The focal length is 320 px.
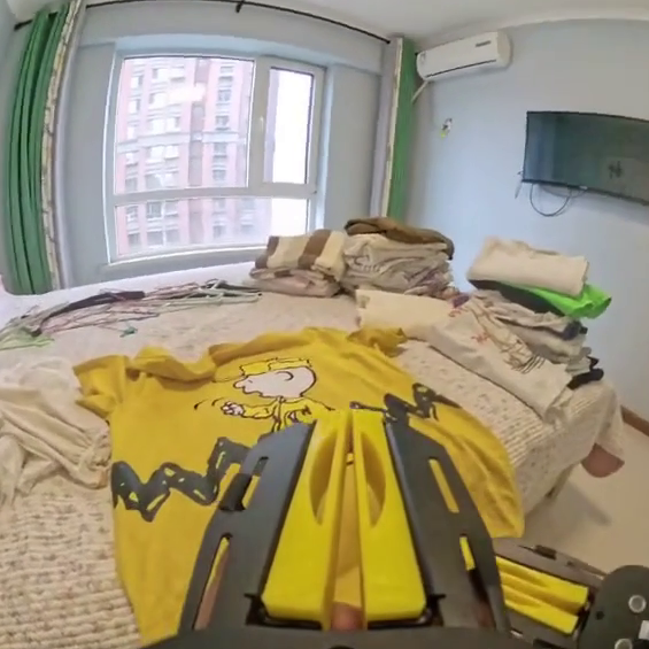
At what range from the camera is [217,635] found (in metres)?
0.038

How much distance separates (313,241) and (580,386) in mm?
1201

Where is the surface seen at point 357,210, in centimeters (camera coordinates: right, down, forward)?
(36.1, -132.7, 370.5)

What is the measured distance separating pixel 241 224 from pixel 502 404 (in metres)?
3.307

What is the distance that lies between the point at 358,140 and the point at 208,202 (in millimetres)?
1738

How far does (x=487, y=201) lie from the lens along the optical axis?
278.4 cm

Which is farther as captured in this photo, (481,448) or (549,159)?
(549,159)

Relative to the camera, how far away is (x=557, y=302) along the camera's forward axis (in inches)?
29.59

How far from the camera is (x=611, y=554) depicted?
758 mm

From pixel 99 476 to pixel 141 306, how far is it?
1.068 m

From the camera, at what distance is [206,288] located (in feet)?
4.703

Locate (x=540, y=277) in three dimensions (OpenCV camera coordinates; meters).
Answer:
(0.612, -0.168, 0.817)

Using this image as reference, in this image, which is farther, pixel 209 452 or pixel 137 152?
pixel 137 152

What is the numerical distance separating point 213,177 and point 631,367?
4.038 metres

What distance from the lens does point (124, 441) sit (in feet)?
1.404

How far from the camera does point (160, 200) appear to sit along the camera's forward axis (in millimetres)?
2917

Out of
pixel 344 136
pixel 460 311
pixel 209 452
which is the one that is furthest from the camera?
pixel 344 136

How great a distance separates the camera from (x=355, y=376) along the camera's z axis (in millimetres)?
678

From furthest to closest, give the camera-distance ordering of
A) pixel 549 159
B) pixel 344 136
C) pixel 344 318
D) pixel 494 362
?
pixel 344 136 > pixel 549 159 > pixel 344 318 > pixel 494 362

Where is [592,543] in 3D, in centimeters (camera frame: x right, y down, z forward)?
(112.7, 84.5, 82.8)

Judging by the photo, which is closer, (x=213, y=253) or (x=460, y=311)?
(x=460, y=311)

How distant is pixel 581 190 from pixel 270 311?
2.497 metres

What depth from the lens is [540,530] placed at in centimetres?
94.0
